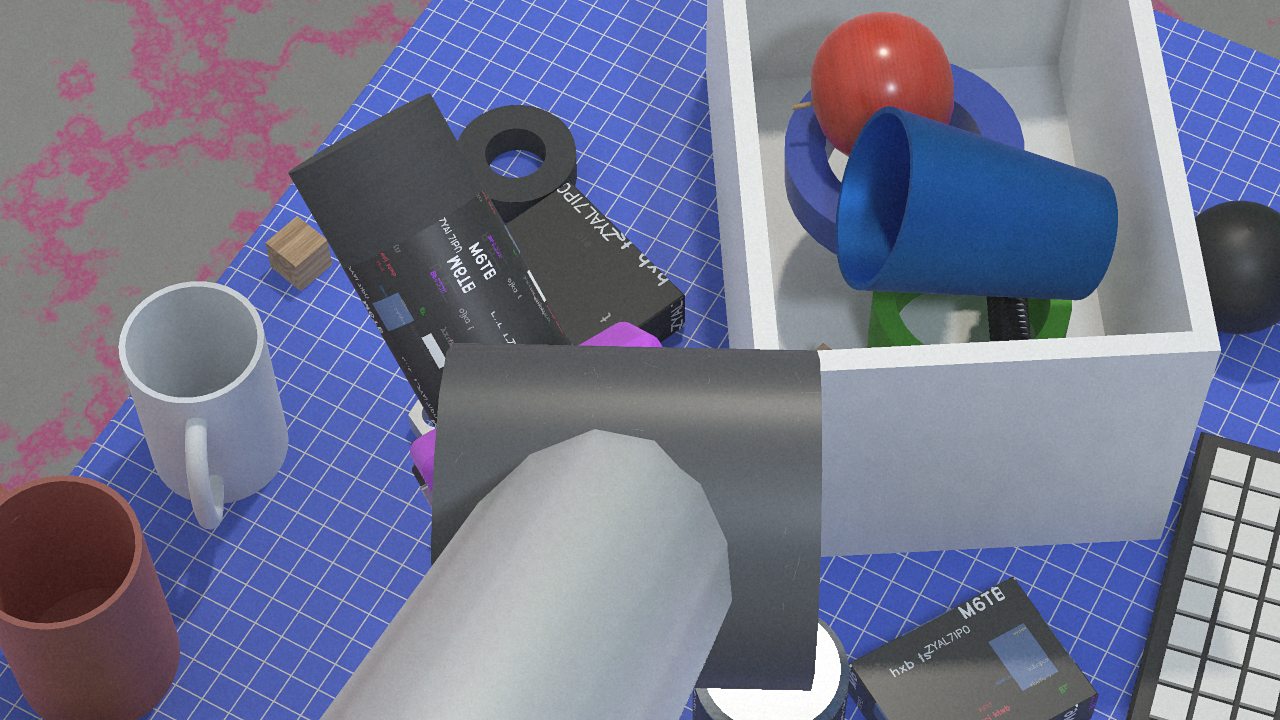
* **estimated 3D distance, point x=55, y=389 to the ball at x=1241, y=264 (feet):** 4
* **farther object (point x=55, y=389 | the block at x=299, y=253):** point x=55, y=389
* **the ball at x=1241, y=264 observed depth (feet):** 4
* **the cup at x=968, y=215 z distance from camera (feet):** 4
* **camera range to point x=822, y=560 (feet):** 4
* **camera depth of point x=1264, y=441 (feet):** 4
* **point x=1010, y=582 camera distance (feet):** 4
